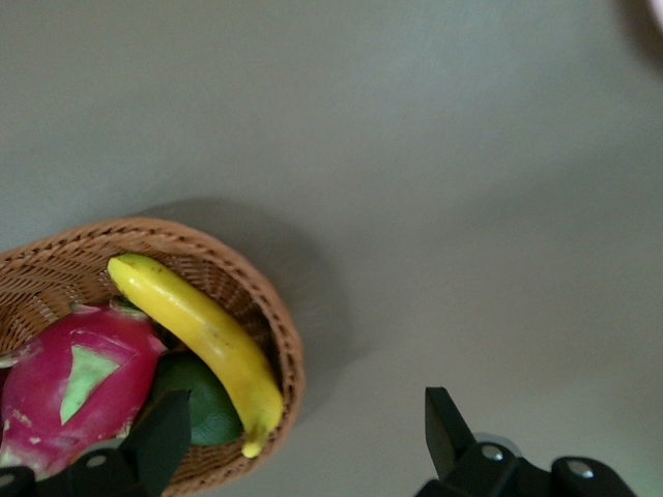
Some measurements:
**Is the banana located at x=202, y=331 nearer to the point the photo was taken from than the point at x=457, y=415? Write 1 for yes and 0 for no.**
0

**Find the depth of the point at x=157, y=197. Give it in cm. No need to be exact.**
35 centimeters.

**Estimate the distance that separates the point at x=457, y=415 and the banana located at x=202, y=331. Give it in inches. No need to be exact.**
9 inches.

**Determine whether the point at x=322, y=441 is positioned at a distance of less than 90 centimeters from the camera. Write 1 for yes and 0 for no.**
1

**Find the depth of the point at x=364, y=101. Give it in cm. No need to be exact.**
33 centimeters.

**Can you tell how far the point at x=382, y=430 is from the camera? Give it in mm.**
393 millimeters.

